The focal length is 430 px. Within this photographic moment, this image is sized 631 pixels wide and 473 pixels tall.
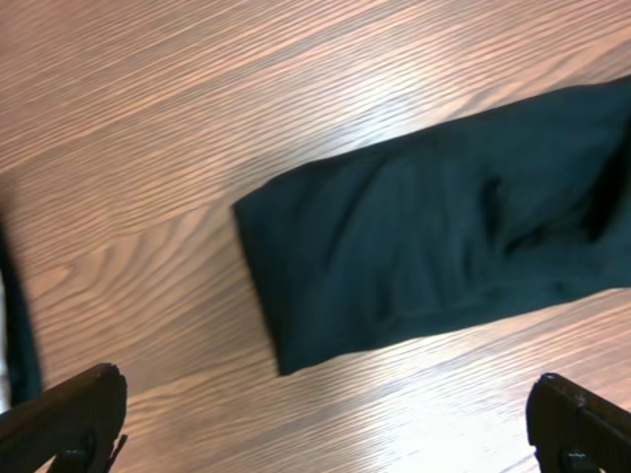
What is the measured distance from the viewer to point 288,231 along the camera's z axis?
13.61 inches

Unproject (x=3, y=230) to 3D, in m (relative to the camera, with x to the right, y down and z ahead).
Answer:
(-0.256, -0.005, 0.356)

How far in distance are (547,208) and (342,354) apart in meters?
0.20

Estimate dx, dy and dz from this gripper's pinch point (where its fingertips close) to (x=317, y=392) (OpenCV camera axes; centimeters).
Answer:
(0.0, 9.6, 26.0)

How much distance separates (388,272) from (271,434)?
0.551ft

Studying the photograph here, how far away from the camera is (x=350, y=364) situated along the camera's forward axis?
0.35m

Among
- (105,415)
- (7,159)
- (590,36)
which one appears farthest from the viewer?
(7,159)

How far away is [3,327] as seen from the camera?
12.54 inches

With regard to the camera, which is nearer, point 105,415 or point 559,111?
point 105,415

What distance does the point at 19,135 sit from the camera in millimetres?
351

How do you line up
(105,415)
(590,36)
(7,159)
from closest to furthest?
(105,415) → (590,36) → (7,159)

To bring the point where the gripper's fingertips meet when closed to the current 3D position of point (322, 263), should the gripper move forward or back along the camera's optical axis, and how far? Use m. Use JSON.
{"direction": "forward", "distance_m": 0.251}

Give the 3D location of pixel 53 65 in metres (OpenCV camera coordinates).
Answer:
(-0.210, -0.137, 0.346)

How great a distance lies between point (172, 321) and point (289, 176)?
0.15 m

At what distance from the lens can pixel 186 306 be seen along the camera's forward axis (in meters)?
0.35

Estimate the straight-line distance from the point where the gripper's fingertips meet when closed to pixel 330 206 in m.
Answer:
0.26

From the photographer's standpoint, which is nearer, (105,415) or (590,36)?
(105,415)

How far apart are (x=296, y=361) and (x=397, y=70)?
24.9 cm

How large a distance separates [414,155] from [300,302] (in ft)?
0.49

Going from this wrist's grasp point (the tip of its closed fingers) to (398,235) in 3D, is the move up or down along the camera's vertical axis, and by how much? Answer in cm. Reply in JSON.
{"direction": "up", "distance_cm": 3.4}

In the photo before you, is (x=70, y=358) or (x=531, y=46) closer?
(x=531, y=46)

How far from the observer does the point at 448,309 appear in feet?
1.13

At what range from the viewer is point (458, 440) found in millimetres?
353

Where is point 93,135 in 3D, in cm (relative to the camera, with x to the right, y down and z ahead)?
(-17.8, -8.1, 34.9)

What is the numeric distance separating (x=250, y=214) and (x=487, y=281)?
0.20 m

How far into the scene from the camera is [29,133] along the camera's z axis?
1.151 feet

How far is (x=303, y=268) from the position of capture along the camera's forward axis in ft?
1.14
